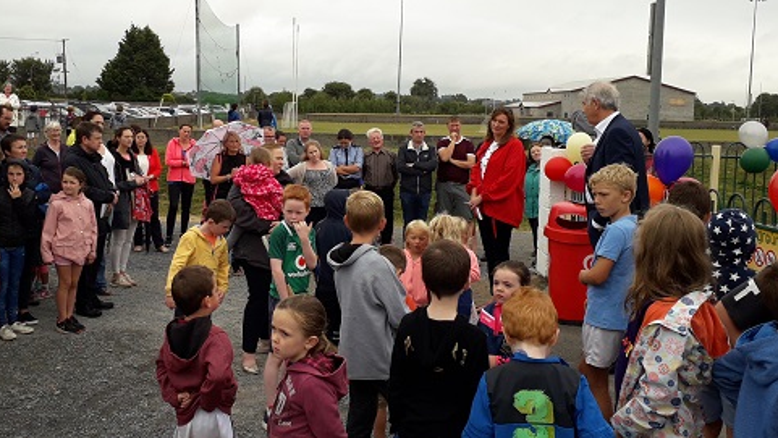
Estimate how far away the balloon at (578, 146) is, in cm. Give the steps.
Edges: (577, 132), (577, 163)
Physical size ≈ 32.7 cm
Apparent size = 163 - 132 = 31 px
Focal length ≈ 680 px
Depth = focal length * physical size / apparent size = 680 * 32.7 / 31 = 717.3 cm
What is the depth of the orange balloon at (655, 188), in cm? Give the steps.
Edges: (649, 174), (652, 206)
Physical size ≈ 28.8 cm
Apparent size = sqrt((652 - 649)^2 + (206 - 174)^2) = 32 px
Depth = focal length * physical size / apparent size = 680 * 28.8 / 32 = 612.0 cm
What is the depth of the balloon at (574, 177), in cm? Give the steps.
Edges: (579, 162), (579, 192)
Physical size ≈ 30.2 cm
Apparent size = 192 - 162 = 30 px
Depth = focal length * physical size / apparent size = 680 * 30.2 / 30 = 684.5 cm
